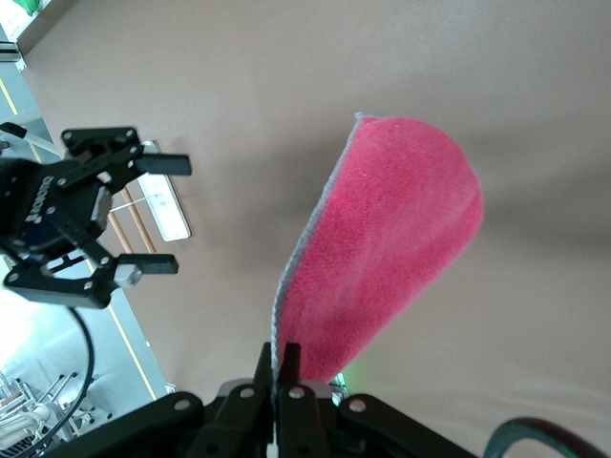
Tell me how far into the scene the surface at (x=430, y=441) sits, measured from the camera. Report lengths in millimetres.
94 millimetres, roughly.

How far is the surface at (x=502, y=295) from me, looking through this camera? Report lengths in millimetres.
I'd estimate 545 millimetres.

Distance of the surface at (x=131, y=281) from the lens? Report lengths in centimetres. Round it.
About 31 centimetres from the camera.

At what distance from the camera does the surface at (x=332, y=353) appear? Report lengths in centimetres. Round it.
About 18 centimetres.

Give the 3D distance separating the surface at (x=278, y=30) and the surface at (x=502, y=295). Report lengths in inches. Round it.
Just about 21 inches.

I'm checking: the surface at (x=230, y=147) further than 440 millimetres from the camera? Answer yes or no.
yes

